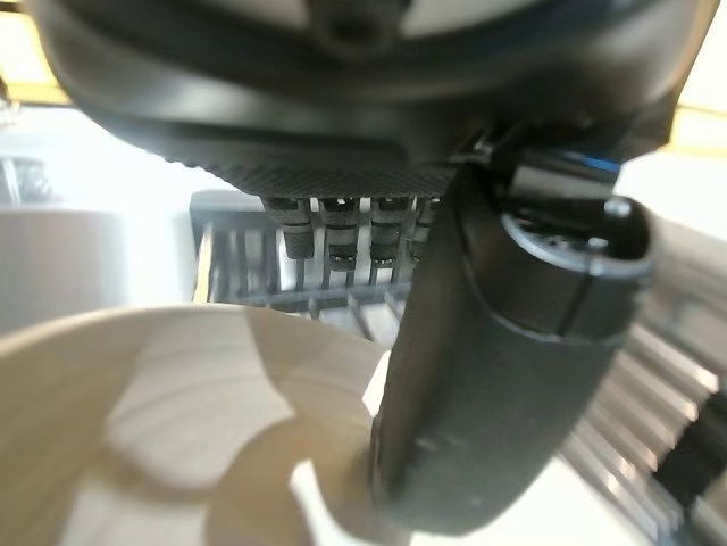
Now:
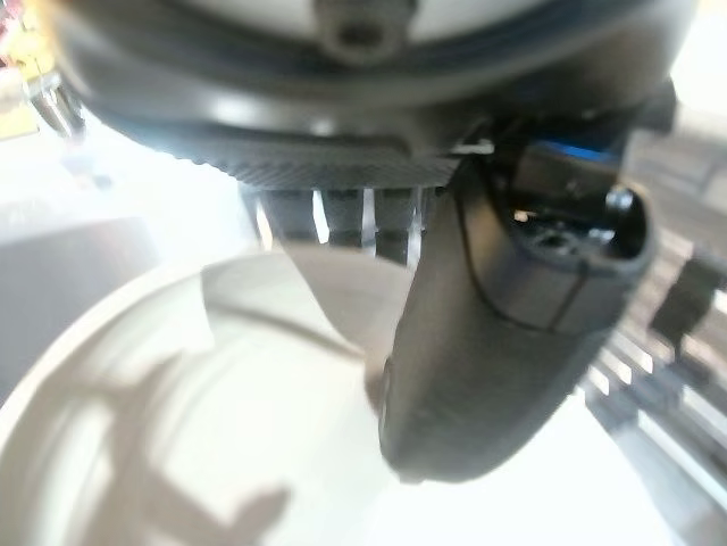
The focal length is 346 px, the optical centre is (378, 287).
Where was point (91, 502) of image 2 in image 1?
out of view
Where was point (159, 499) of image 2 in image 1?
out of view
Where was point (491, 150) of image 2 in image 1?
on the gripper
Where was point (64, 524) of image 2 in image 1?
out of view
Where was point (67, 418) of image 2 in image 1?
out of view
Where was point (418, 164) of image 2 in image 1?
on the gripper
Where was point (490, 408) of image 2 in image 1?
on the gripper
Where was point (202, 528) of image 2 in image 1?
out of view
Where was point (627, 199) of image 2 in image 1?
on the gripper
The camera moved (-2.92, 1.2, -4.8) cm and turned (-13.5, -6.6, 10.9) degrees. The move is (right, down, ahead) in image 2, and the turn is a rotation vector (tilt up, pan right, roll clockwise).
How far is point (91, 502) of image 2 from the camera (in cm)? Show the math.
Match in image 1: out of view, so can't triangulate
Estimated depth ≈ 9.1 cm
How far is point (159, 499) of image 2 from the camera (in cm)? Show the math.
Match in image 1: out of view, so can't triangulate
Estimated depth ≈ 9.5 cm
